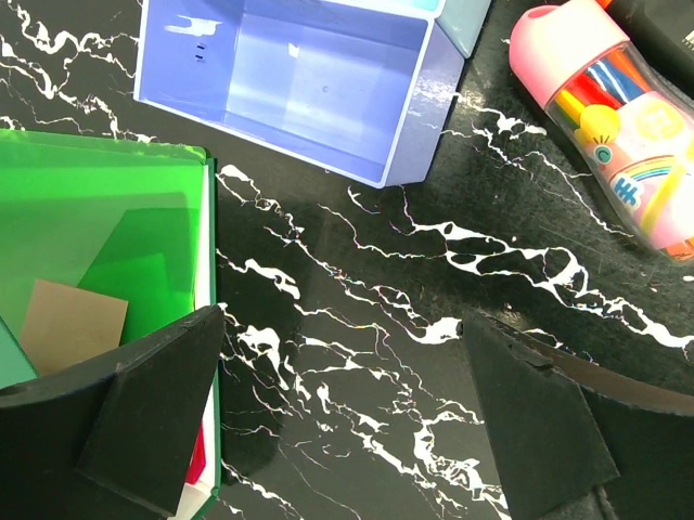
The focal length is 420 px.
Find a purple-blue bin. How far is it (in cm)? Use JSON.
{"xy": [341, 87], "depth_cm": 26.8}
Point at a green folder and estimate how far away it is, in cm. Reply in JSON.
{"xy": [110, 217], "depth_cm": 37.8}
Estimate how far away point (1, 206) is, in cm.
44.5
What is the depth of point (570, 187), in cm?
22.3
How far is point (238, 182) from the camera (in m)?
0.318
